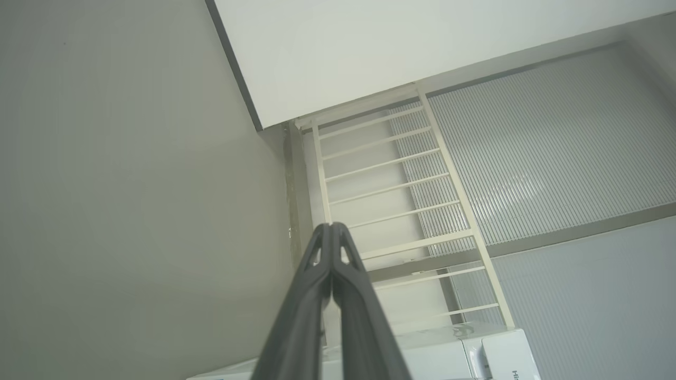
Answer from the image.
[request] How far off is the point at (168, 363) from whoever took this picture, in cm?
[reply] 57.6
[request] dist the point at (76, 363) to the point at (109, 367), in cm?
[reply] 6.3
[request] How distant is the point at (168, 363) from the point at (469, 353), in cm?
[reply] 65.7
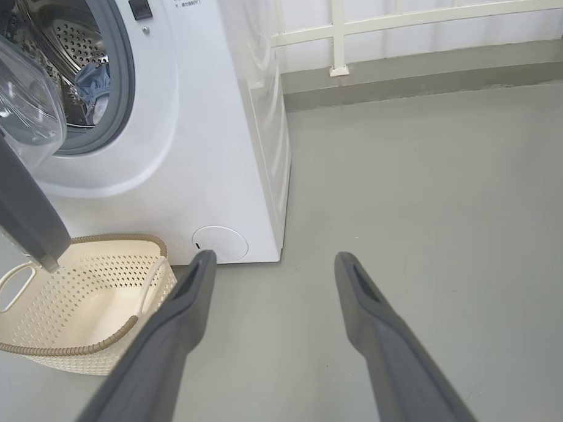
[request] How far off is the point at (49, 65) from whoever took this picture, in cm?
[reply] 59.0
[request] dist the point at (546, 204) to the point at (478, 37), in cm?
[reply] 77.7
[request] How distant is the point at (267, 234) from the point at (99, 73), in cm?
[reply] 38.8
